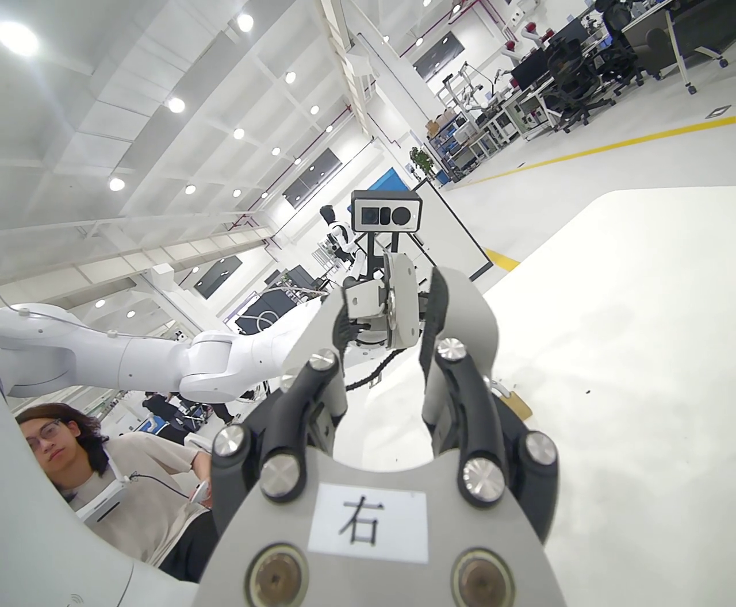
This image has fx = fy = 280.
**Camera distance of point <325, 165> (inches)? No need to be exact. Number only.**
242

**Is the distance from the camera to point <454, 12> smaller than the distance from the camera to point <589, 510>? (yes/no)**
no

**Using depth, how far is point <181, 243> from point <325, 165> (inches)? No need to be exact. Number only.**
140

